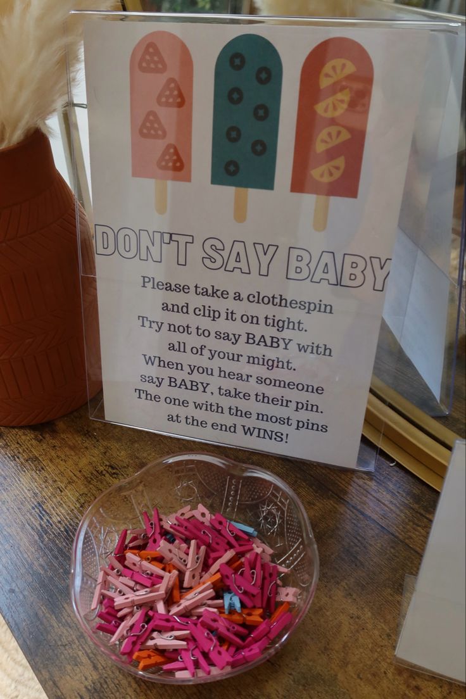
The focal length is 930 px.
What depth does the camera see the hot pink clothespin located at (269, 586) at?
a. 0.111 metres
b. 0.309 metres
c. 0.515 metres
d. 0.185 metres
c

Can you tell if the pink clothespin located at (139, 598) is more than 1 metre away from the camera?
a. Yes
b. No
b

depth of point (115, 421) relative to point (177, 580), how much more
a. 0.109 metres
b. 0.066 metres
a

Say how far point (177, 580) is from the glass bowl located at (216, 496).
a. 0.026 metres
b. 0.044 metres
c. 0.073 metres
c

What's the range from the camera to the paper sign located at (245, 223)?
a. 0.360 metres
b. 0.530 metres
b

Please report the distance between the lens and point (118, 290).
a. 0.576 metres
b. 0.896 metres
a

